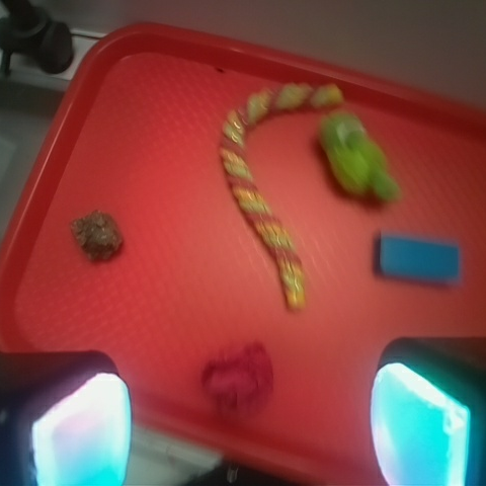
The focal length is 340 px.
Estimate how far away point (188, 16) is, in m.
0.265
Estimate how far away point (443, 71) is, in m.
0.246
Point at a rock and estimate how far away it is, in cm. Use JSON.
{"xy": [97, 235], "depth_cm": 23.8}
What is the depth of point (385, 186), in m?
0.241
